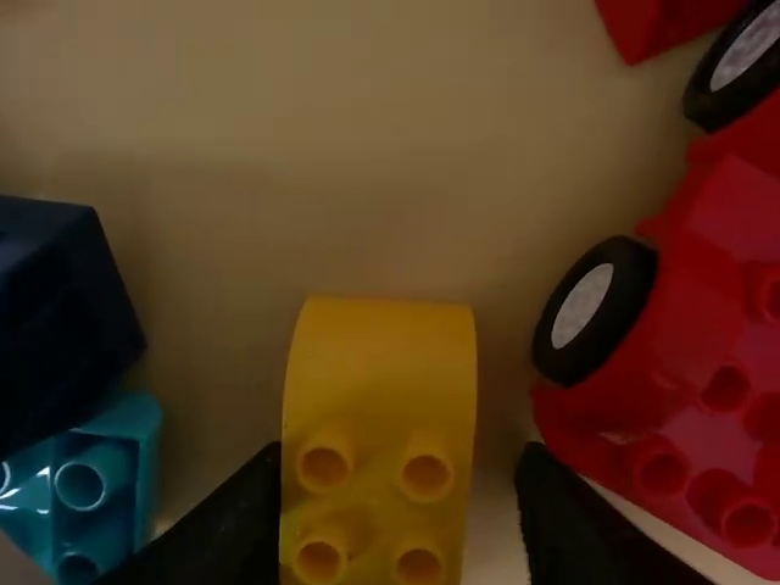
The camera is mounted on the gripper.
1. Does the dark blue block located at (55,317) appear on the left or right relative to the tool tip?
Left!
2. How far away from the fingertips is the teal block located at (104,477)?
It's 0.053 m.
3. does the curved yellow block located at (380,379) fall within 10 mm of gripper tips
No
